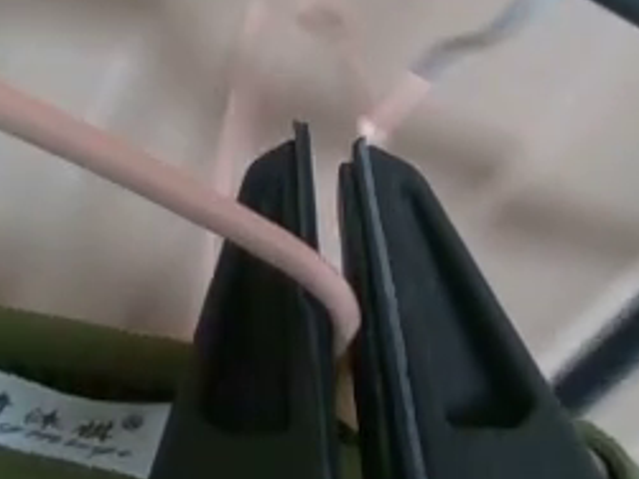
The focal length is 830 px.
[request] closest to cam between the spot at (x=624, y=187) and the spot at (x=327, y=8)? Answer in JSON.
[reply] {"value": "spot at (x=327, y=8)"}
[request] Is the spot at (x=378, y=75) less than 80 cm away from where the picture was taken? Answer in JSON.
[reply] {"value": true}
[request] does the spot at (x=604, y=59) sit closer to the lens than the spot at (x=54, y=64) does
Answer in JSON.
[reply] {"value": false}
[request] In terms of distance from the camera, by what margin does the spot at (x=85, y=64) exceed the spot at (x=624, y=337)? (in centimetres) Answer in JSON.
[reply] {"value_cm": 6.9}
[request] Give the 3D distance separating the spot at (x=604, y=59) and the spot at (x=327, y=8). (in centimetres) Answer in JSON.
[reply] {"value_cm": 16.5}
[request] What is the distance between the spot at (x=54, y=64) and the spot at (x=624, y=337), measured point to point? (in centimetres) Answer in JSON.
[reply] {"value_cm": 28.2}
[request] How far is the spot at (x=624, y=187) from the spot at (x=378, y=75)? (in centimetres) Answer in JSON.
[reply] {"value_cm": 20.6}
